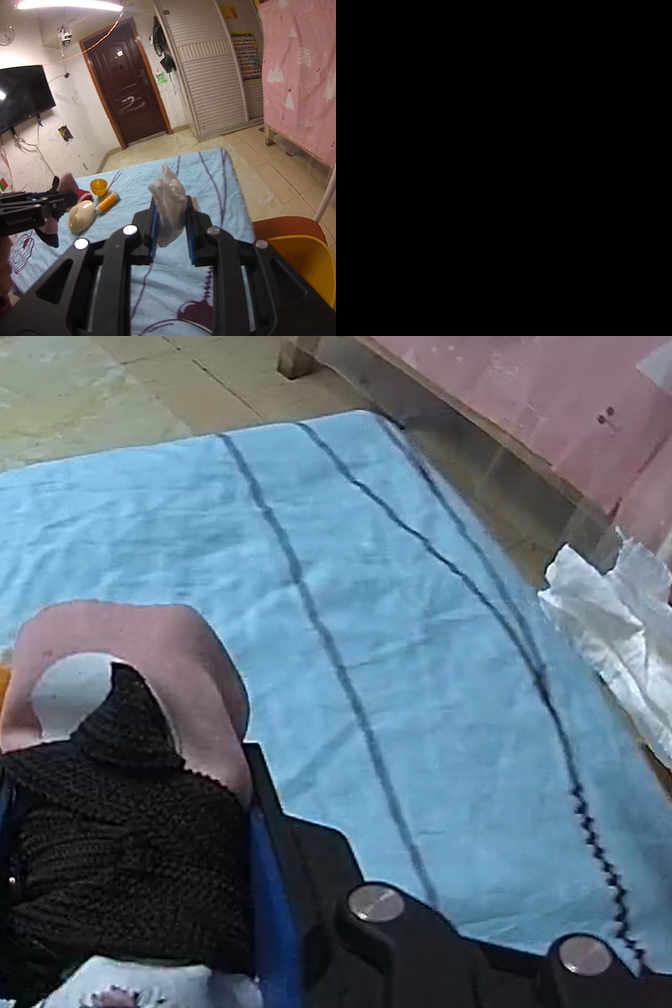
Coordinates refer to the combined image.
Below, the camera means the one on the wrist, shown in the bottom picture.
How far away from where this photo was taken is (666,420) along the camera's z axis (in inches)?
43.73

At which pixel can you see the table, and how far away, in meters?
(406,550), 0.319 meters

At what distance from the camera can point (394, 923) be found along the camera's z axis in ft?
0.271

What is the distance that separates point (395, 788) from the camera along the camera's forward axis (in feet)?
0.820

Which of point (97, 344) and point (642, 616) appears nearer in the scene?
point (642, 616)

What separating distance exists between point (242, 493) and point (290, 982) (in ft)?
0.870

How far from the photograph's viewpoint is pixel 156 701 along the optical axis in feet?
0.337

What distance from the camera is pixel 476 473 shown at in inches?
59.90

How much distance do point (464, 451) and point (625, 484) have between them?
0.434 metres

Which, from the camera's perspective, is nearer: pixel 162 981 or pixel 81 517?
pixel 162 981

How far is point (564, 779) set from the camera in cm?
27.0

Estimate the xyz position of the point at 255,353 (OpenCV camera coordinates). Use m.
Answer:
(-0.189, -0.866, 1.807)

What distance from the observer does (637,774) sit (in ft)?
0.925

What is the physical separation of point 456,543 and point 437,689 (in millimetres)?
83

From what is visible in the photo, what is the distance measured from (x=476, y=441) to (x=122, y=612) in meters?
1.523

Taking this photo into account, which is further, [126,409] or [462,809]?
[126,409]

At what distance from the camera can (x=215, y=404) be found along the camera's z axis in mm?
1628

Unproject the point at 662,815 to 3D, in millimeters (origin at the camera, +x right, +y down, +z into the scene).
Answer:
(140, 61, 273)
